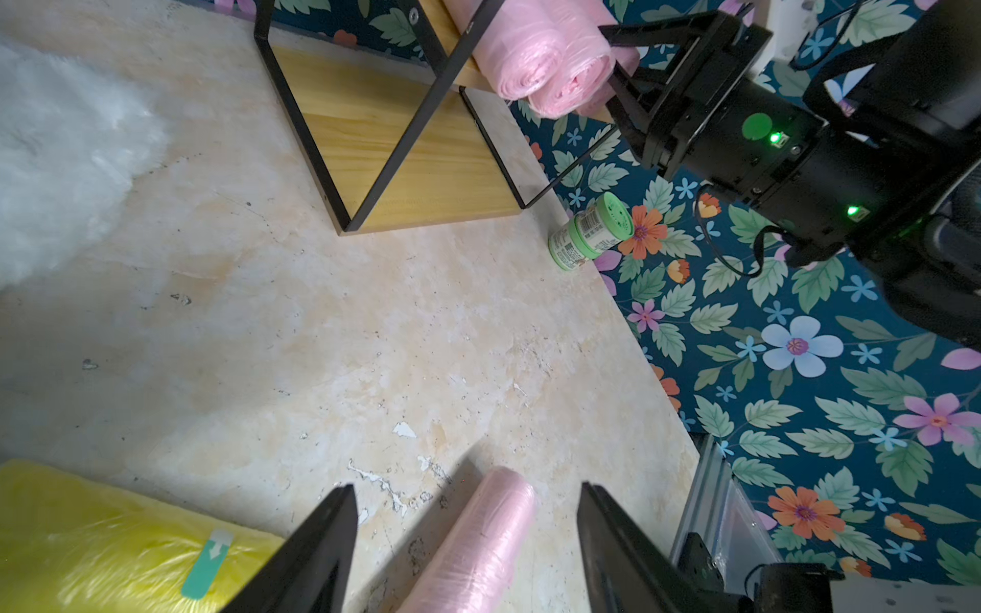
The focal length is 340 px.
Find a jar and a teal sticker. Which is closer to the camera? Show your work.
Jar: pixel (590, 233), depth ≈ 48.6 cm
Teal sticker: pixel (211, 563), depth ≈ 15.6 cm
Compare the depths: 15.6 < 48.6
Closer: teal sticker
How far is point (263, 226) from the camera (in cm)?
27.6
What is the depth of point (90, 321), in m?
0.20
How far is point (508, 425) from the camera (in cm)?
35.1
